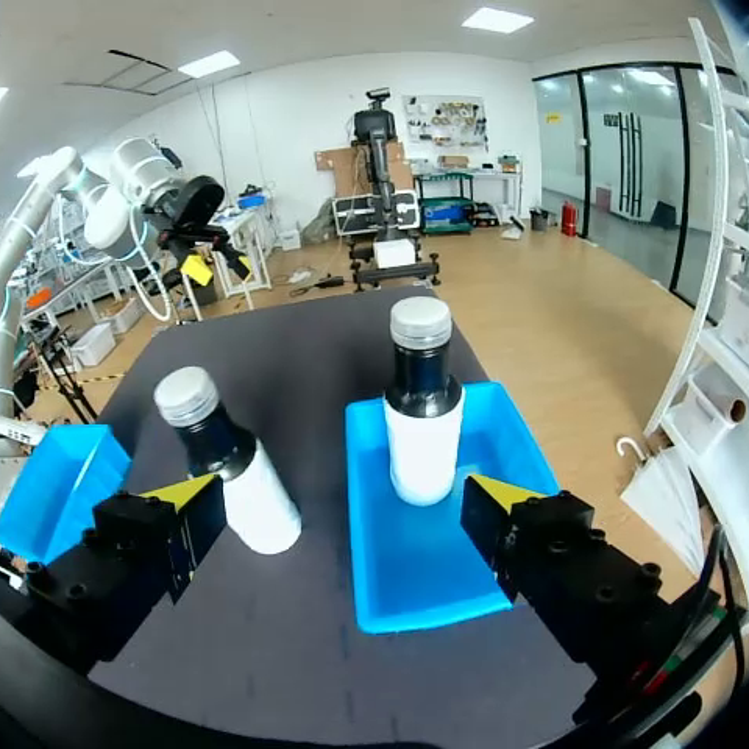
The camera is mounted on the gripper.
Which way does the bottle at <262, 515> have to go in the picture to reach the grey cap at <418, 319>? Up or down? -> up
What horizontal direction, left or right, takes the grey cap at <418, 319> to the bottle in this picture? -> left
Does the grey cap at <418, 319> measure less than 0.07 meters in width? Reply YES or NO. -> YES
